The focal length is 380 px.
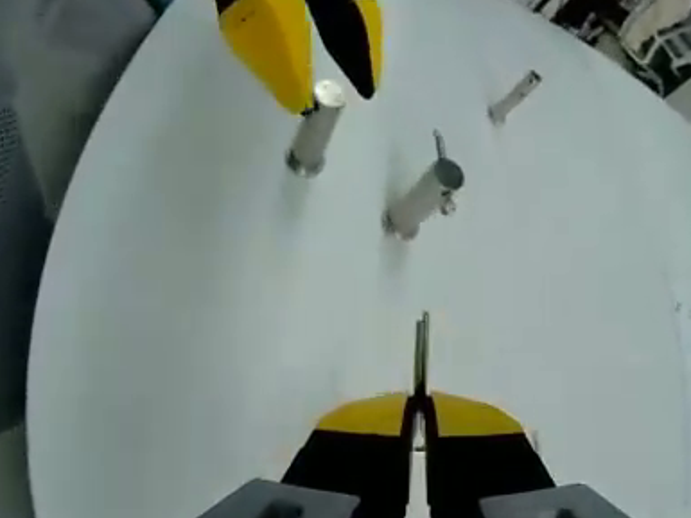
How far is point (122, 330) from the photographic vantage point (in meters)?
0.176

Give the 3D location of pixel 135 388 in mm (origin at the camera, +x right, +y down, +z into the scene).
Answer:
(-111, 68, 168)

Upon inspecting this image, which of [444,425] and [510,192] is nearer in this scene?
[444,425]

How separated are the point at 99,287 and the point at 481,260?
0.809 ft

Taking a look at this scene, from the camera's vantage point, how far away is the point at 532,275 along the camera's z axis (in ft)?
0.872

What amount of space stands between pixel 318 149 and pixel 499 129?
0.631 feet

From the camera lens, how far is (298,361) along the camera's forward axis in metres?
0.199

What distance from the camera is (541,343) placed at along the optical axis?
9.69 inches

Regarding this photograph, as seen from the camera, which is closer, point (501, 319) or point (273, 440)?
point (273, 440)

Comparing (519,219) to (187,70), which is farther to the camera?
(519,219)

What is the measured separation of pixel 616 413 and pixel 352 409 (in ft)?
0.925

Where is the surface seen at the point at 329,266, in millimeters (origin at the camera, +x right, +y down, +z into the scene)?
(-10, 4, 223)

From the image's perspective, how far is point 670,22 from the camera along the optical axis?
1.237 metres

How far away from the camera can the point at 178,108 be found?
22.8 centimetres

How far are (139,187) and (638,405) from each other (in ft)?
1.408

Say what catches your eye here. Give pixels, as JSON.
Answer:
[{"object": "held cotter pin", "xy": [422, 362]}]

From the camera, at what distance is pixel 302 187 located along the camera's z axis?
0.236 metres

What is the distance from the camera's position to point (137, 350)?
0.575 feet
